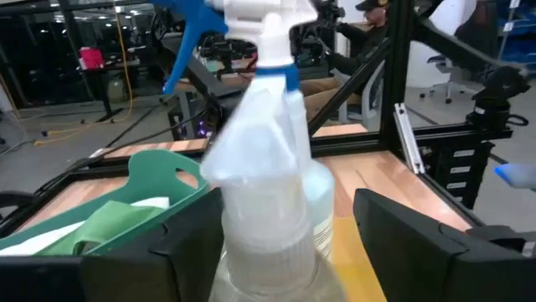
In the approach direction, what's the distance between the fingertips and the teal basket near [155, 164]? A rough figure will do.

29 cm

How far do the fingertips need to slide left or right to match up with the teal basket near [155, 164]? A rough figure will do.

Left: 19 cm

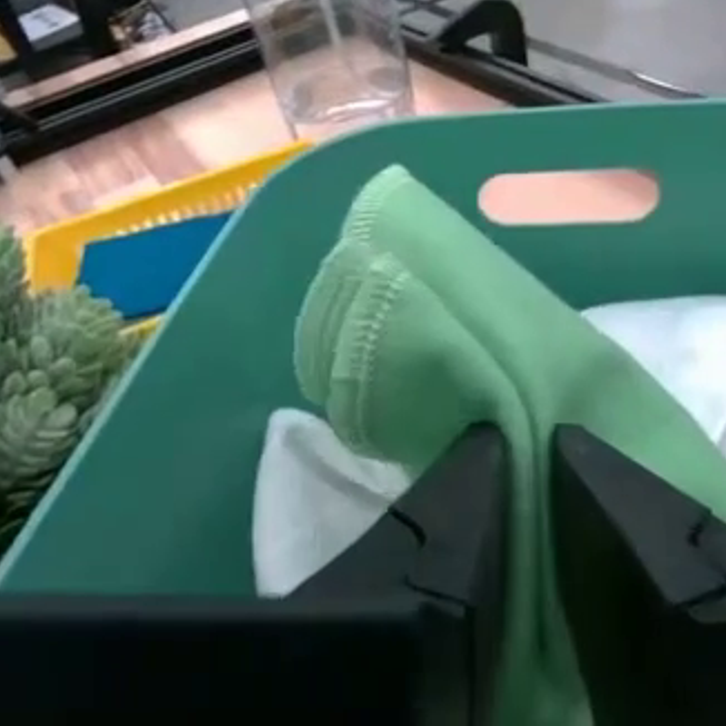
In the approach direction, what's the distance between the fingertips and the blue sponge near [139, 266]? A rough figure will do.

22 cm

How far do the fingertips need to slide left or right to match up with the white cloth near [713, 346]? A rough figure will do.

Right: 6 cm

